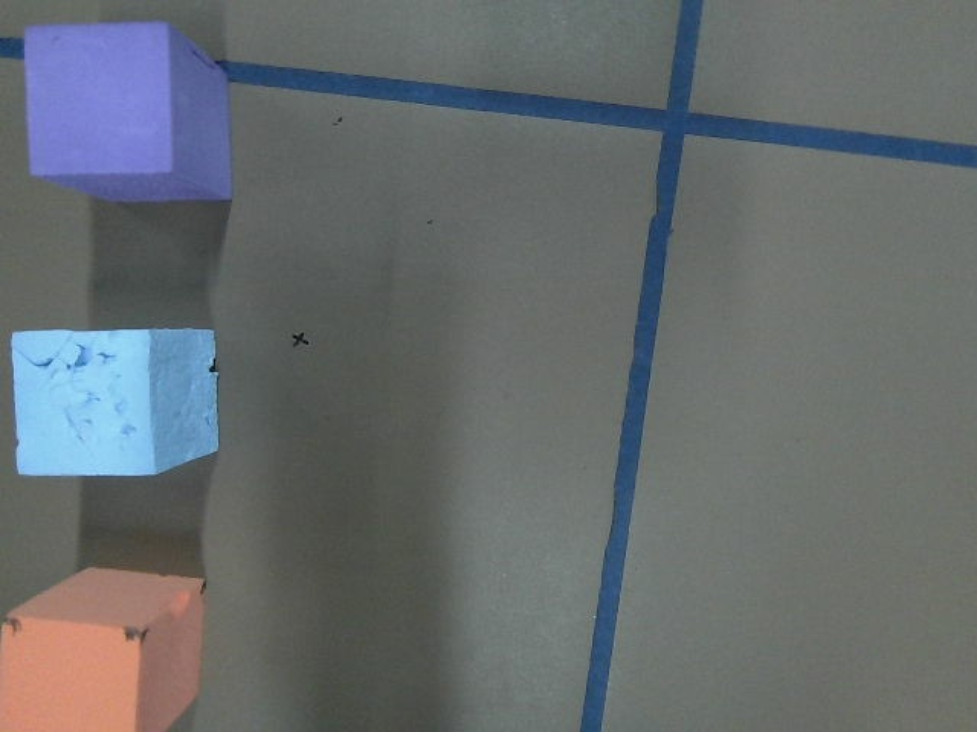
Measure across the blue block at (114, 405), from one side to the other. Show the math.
Physical size ≈ 5.9 cm
Edge pixels: (114, 331), (114, 475)
Size in pixels = 475 − 331 = 144 px
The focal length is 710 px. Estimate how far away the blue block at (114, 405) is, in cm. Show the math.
Depth = focal length × physical size / size in pixels = 710 × 5.9 / 144 = 29.1 cm
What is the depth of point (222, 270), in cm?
34.4
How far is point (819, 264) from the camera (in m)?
0.33
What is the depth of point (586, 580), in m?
0.35
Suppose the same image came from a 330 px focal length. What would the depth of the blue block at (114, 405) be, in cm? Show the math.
Depth = focal length × physical size / size in pixels = 330 × 5.9 / 144 = 13.5 cm
